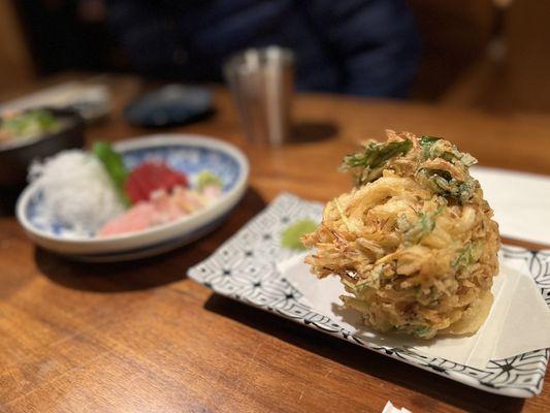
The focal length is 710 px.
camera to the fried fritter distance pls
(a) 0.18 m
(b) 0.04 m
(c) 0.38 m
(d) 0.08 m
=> c
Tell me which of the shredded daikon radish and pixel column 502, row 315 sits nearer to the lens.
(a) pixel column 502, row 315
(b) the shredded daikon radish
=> a
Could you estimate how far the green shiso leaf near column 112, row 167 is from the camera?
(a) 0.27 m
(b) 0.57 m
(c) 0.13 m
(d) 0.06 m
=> b
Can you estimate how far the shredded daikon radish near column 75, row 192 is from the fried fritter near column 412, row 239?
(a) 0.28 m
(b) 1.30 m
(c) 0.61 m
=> a
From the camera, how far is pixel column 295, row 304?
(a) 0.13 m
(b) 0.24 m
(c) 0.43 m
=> c
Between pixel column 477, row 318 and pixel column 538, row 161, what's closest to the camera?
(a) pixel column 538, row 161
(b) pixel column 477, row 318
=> b
